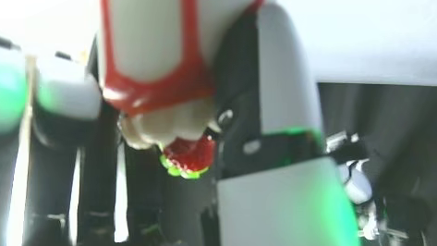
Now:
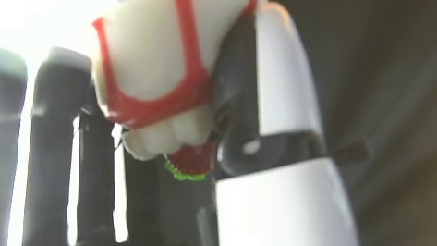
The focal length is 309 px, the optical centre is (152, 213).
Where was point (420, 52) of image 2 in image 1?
[333, 110]
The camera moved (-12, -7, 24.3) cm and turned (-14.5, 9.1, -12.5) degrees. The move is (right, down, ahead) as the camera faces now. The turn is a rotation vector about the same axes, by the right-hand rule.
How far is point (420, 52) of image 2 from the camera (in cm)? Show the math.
Match in image 1: (333, 110)
Lens distortion: too large to triangulate
Depth ≈ 66.3 cm
